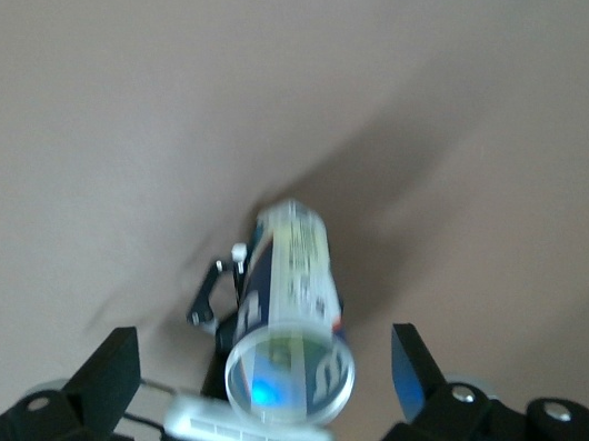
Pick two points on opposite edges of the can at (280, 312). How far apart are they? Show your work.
Real size ≈ 6.6 cm
Edge pixels: (238, 312), (340, 312)
Size in pixels = 340 − 238 = 102 px
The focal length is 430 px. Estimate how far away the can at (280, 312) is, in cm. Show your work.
Depth = focal length × real size ÷ size in pixels = 430 × 6.6 ÷ 102 = 27.8 cm
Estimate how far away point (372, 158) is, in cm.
40.6
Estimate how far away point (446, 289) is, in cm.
45.6
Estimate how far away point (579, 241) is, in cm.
42.7
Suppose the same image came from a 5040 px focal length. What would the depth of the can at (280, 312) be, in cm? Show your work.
Depth = focal length × real size ÷ size in pixels = 5040 × 6.6 ÷ 102 = 326.1 cm
